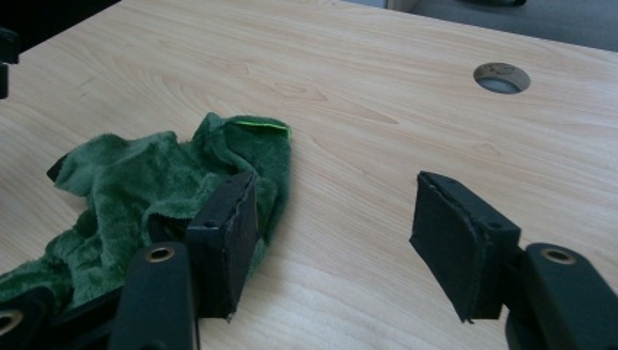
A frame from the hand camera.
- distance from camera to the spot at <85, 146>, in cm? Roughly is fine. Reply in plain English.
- The spot at <85, 146> sits about 23 cm away.
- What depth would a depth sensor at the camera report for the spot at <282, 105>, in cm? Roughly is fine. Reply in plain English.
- It's 31 cm away.
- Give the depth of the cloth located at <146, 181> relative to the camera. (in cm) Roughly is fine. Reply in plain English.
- I'd estimate 23 cm.
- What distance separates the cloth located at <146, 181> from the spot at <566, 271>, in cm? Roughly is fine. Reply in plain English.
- Around 24 cm, point to point.
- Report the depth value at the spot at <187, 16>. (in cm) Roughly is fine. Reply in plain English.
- Roughly 44 cm from the viewpoint.
